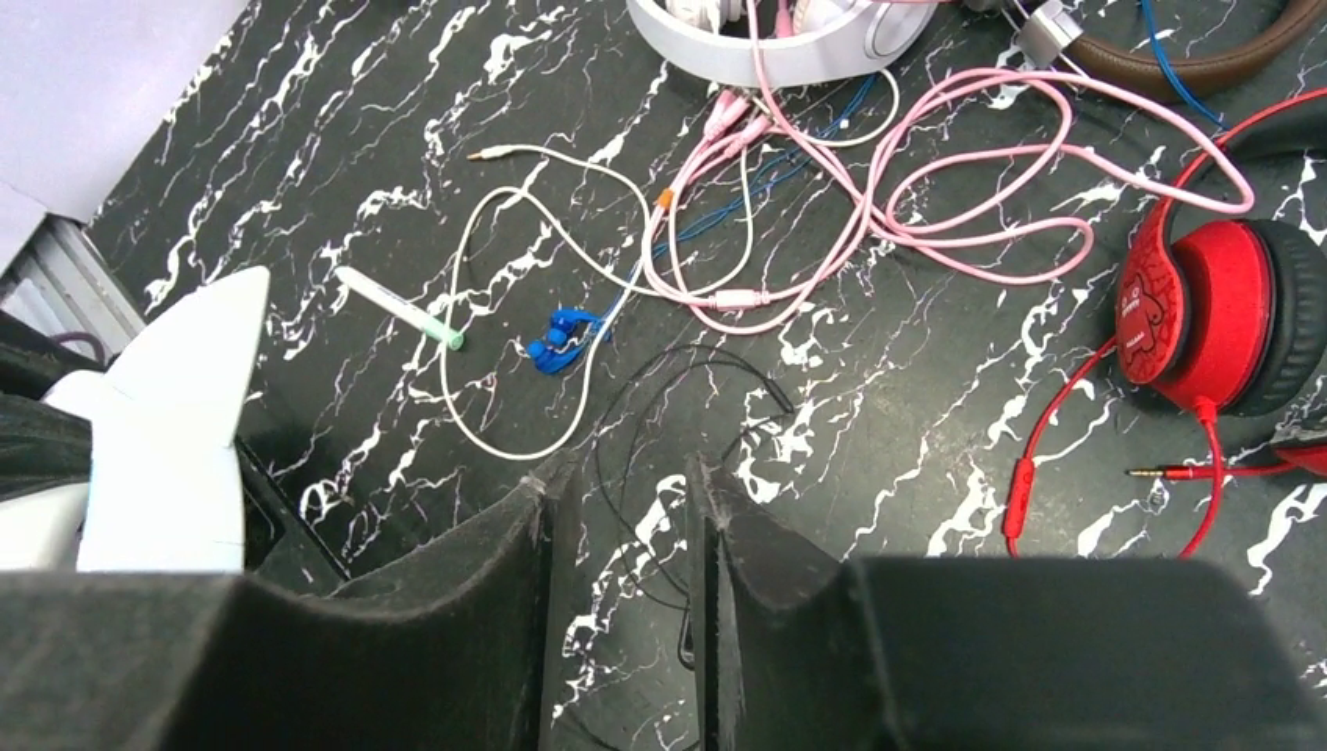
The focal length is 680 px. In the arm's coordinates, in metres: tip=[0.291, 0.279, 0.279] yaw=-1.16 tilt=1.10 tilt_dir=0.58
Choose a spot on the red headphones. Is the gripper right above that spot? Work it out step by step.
Red headphones: pixel (1218, 340)
Going straight down, the gripper lands at: (788, 497)
Offset right in the picture ≈ 0.190 m
Offset up in the picture ≈ 0.059 m
Picture right, in the arm's axes = (cos(yaw), sin(yaw)) = (cos(-1.16), sin(-1.16)) = (0.399, -0.917)
Picture up, in the arm's axes = (-sin(yaw), cos(yaw)) = (0.917, 0.399)
Move = offset right × picture right + offset up × picture up = 0.190 × (0.399, -0.917) + 0.059 × (0.917, 0.399) = (0.130, -0.151) m
Goal = tip + move = (0.291, 0.279) + (0.130, -0.151) = (0.421, 0.128) m
Length of the move = √(0.130² + (-0.151)²) = 0.199 m
Lined up (within 0.02 m)? 0.199 ≥ 0.02, so no
